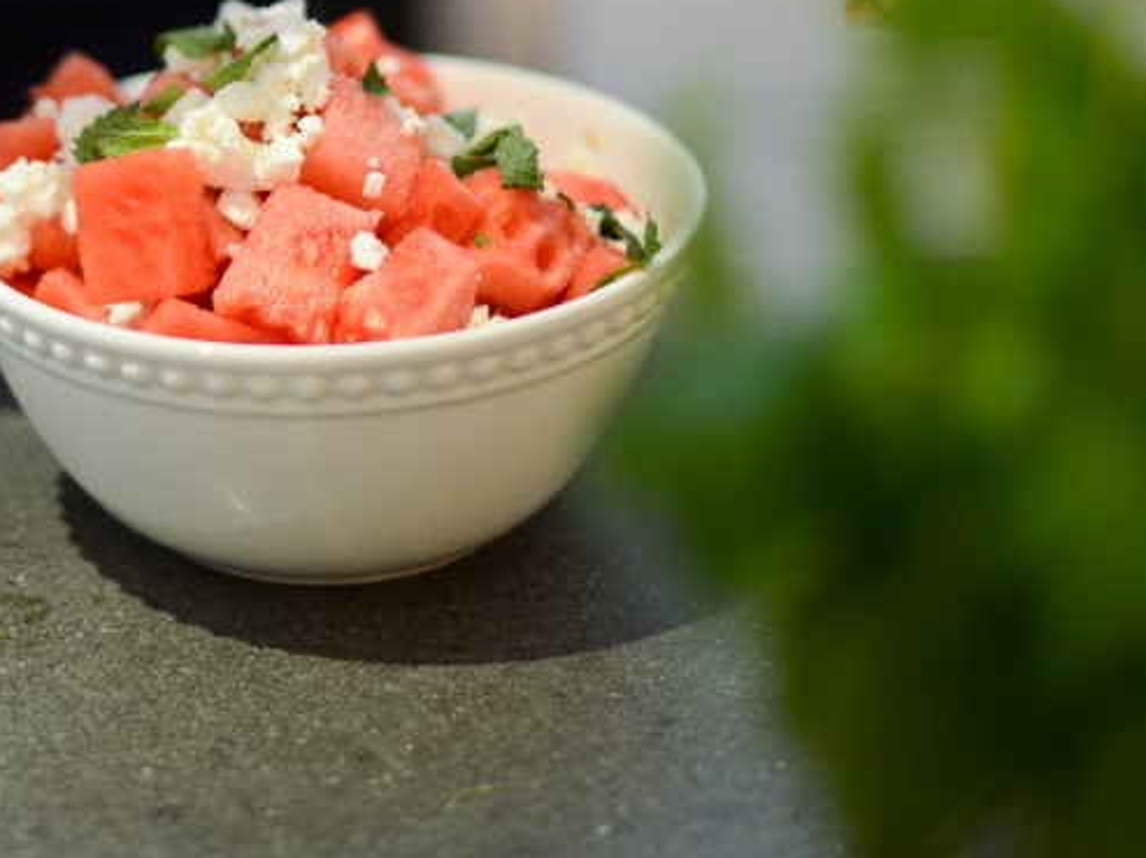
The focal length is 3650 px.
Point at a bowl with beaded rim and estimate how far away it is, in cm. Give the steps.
Location: (349, 405)
Endpoints: (56, 456), (677, 284)
Size in the image = sqrt((677 - 56)**2 + (456 - 284)**2) = 644 px
True size ~ 17.4 cm
Depth = focal length * true size / size in the image = 3650 * 17.4 / 644 = 98.6 cm
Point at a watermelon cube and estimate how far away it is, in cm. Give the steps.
Location: (296, 263)
Endpoints: (254, 324), (340, 201)
Size in the image = sqrt((340 - 254)**2 + (324 - 201)**2) = 150 px
True size ~ 4.0 cm
Depth = focal length * true size / size in the image = 3650 * 4.0 / 150 = 97.3 cm
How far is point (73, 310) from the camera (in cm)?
99.2
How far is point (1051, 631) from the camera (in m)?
0.769
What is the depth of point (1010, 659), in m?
0.779
